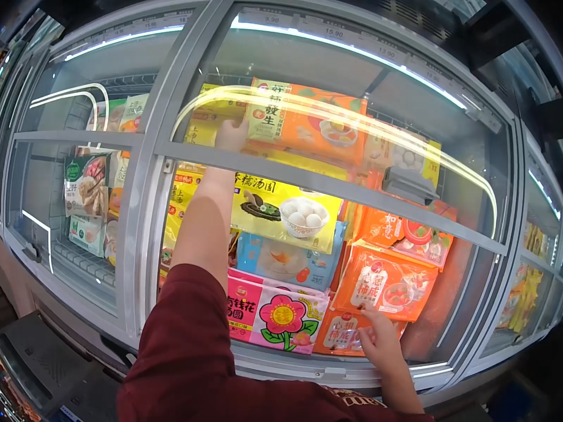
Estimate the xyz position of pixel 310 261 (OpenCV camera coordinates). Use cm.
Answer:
(6.9, 12.1, 50.8)

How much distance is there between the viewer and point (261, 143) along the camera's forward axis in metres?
0.498

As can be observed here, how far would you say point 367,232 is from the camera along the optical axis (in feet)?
1.449

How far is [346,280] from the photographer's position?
18.11 inches

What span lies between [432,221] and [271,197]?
0.328 m

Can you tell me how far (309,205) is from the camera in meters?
0.475

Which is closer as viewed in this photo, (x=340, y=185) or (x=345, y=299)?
(x=340, y=185)

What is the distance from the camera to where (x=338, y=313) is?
0.474 metres

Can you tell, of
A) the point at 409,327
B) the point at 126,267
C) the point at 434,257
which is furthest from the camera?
the point at 409,327

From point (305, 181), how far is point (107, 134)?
0.323m

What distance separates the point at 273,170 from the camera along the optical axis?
0.263m

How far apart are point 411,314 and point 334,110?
53.8 cm

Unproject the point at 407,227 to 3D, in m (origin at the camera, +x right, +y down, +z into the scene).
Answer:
(0.288, 0.033, 0.434)

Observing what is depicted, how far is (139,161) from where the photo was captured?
0.249 meters

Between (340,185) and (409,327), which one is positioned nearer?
(340,185)

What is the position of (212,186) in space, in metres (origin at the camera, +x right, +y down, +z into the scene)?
(-0.098, -0.036, 0.299)

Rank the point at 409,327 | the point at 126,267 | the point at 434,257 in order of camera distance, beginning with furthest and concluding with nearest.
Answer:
the point at 409,327
the point at 434,257
the point at 126,267

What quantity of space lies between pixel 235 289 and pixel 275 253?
0.421ft

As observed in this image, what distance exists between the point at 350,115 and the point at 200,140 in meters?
0.394

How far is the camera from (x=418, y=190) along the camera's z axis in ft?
0.810

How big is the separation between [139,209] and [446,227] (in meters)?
0.444

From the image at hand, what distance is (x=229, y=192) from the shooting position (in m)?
0.320

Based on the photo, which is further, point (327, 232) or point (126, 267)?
point (327, 232)
